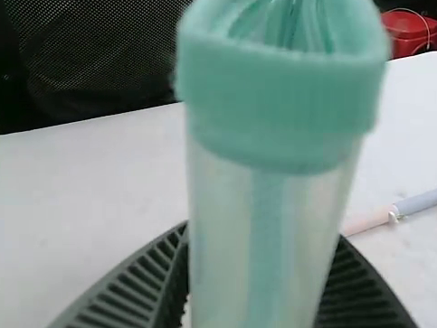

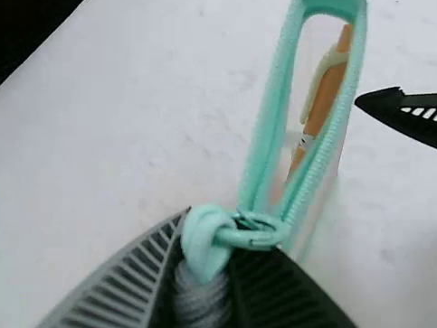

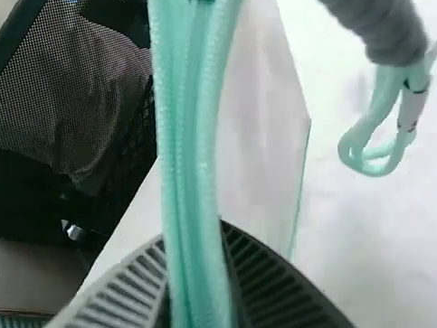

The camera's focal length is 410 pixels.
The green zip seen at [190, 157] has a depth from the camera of 10.3 centimeters.
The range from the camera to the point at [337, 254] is 30.0 centimeters.
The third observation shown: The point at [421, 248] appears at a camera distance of 25.9 centimeters.
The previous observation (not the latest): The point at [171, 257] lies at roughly 11.1 centimeters from the camera.
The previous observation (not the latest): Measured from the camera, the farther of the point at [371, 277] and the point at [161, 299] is the point at [371, 277].
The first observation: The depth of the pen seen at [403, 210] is 33.3 centimeters.
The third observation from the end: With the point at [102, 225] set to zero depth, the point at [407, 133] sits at 9.6 centimeters.
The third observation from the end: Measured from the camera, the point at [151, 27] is 59.4 centimeters away.
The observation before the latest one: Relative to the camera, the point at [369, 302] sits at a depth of 30.5 centimeters.
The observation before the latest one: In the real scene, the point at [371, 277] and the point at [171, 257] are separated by 24.4 centimeters, point to point.
